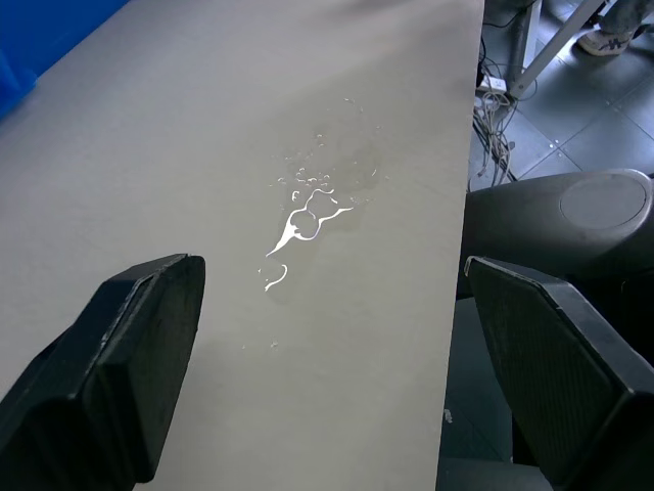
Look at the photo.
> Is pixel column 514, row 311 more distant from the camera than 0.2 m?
no
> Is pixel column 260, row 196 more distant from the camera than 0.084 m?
yes
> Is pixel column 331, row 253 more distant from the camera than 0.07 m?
yes
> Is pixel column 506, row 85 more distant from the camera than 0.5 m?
yes
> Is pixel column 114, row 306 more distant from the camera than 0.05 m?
yes
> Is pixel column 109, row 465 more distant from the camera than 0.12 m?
no
